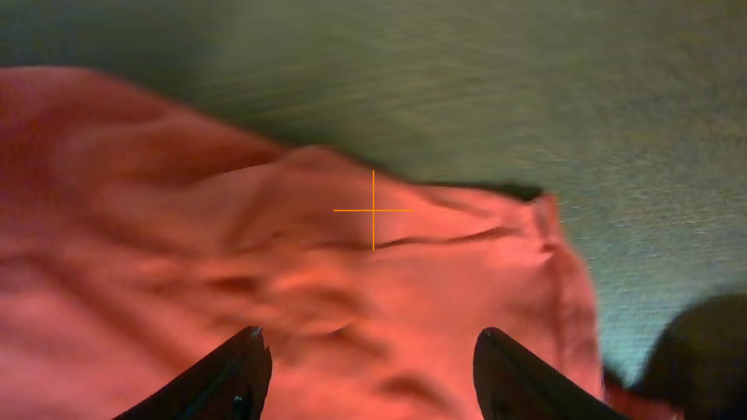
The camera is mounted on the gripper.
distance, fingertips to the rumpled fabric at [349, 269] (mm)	86
